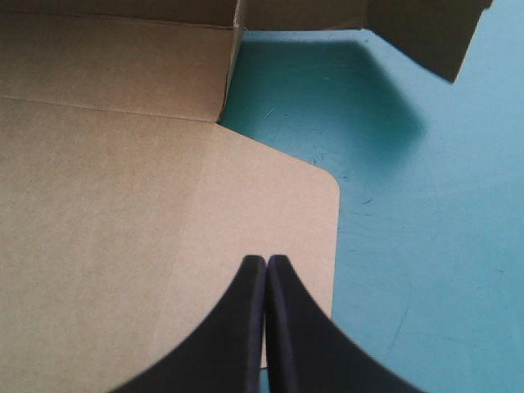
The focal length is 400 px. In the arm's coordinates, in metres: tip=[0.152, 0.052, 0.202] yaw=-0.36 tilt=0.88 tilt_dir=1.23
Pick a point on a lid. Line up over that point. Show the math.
Lid: at (124, 205)
Where the gripper would land: (264, 343)
Offset right in the picture ≈ -0.094 m
Offset up in the picture ≈ 0.083 m
Picture right, in the arm's axes = (cos(yaw), sin(yaw)) = (cos(-0.36), sin(-0.36)) = (0.936, -0.352)
Picture up, in the arm's axes = (-sin(yaw), cos(yaw)) = (0.352, 0.936)
Move = offset right × picture right + offset up × picture up = -0.094 × (0.936, -0.352) + 0.083 × (0.352, 0.936) = (-0.059, 0.111) m
Target = tip + move = (0.152, 0.052) + (-0.059, 0.111) = (0.093, 0.163) m
Distance to move = √((-0.059)² + 0.111²) = 0.126 m
Lined up before the move (within 0.02 m)? 0.126 ≥ 0.02, so no
